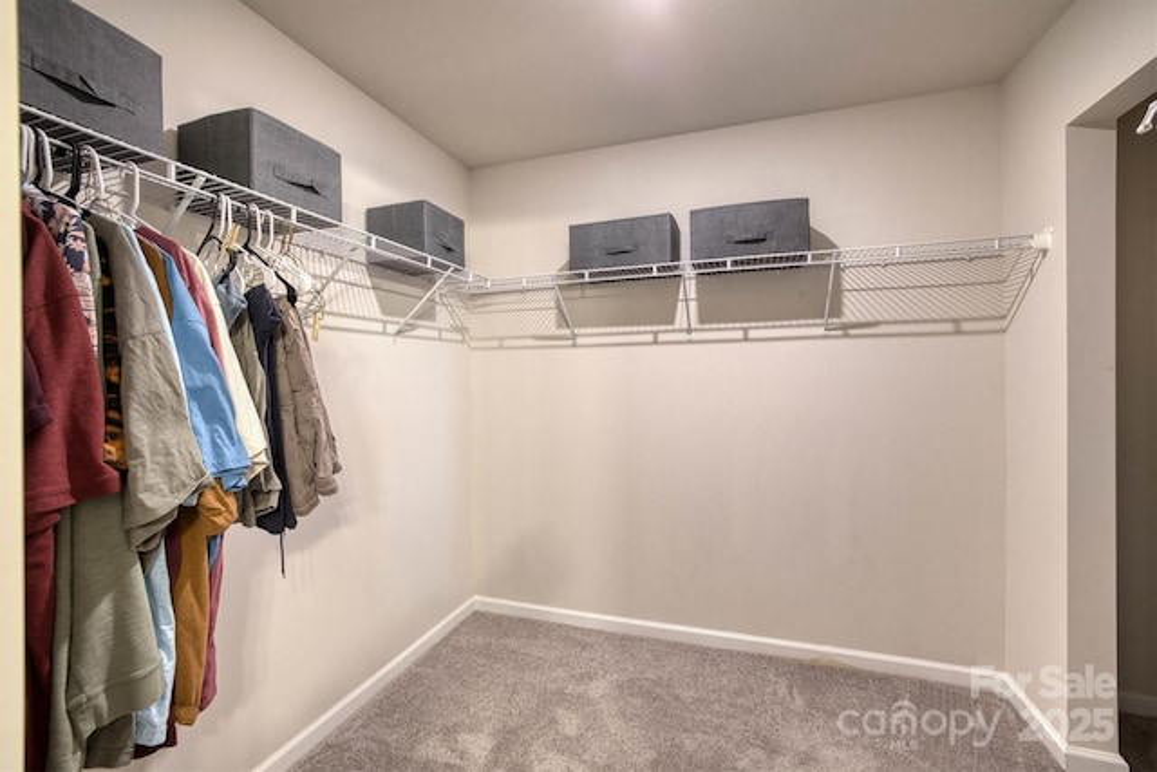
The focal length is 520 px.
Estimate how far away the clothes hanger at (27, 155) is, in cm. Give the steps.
Endpoints: (26, 124), (26, 186)
True span: about 10.4 cm
Span in the image = 186 - 124 = 62 px
Distance from the camera = focal length * true span / span in the image = 520 * 10.4 / 62 = 87.2 cm
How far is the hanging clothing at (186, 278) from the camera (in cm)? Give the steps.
Endpoints: (136, 228), (220, 356)
True span: about 32.1 cm
Span in the image = sqrt((220 - 136)^2 + (356 - 228)^2) = 153 px
Distance from the camera = focal length * true span / span in the image = 520 * 32.1 / 153 = 109.1 cm
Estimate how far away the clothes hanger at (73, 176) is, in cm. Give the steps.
Endpoints: (79, 145), (71, 200)
True span: about 10.1 cm
Span in the image = sqrt((79 - 71)^2 + (200 - 145)^2) = 56 px
Distance from the camera = focal length * true span / span in the image = 520 * 10.1 / 56 = 93.8 cm
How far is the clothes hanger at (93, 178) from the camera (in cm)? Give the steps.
Endpoints: (94, 149), (88, 211)
True span: about 12.0 cm
Span in the image = sqrt((94 - 88)^2 + (211 - 149)^2) = 62 px
Distance from the camera = focal length * true span / span in the image = 520 * 12.0 / 62 = 100.6 cm
